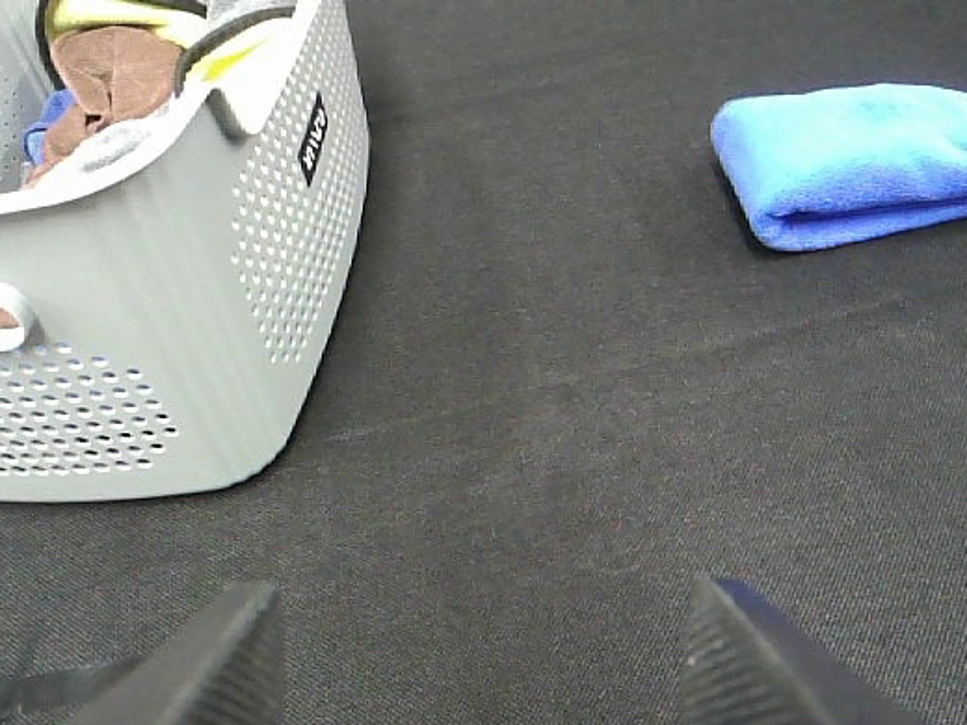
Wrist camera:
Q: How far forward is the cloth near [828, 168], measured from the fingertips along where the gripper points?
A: The cloth near [828, 168] is 395 mm ahead.
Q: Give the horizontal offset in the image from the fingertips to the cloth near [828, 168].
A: 189 mm to the right, approximately.
